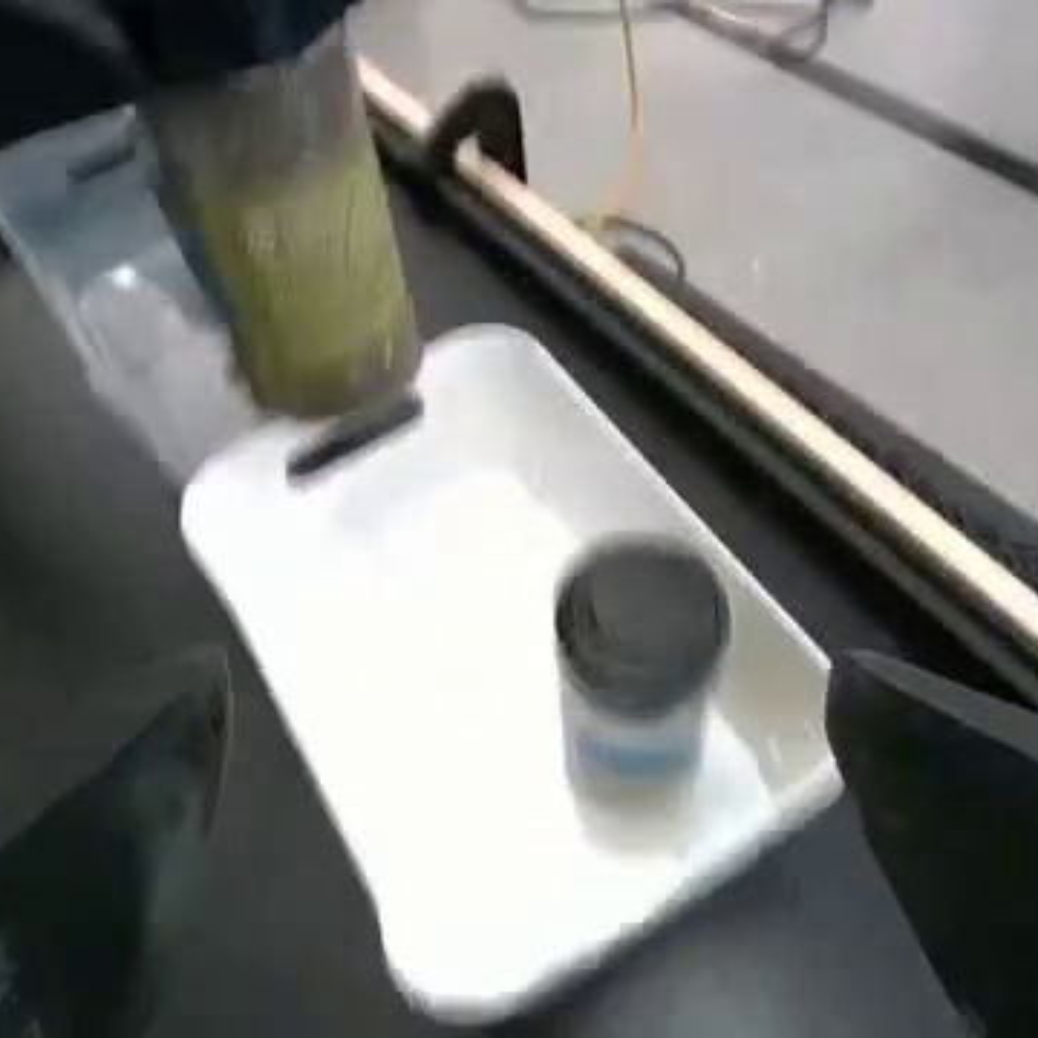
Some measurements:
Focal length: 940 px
Q: What does the jar located at 644,609 measure across, in cm? Reply in plain English.
A: 4.0 cm wide.
Q: The jar located at 644,609 — depth, in cm? Reply in plain English.
A: That's 23.5 cm.
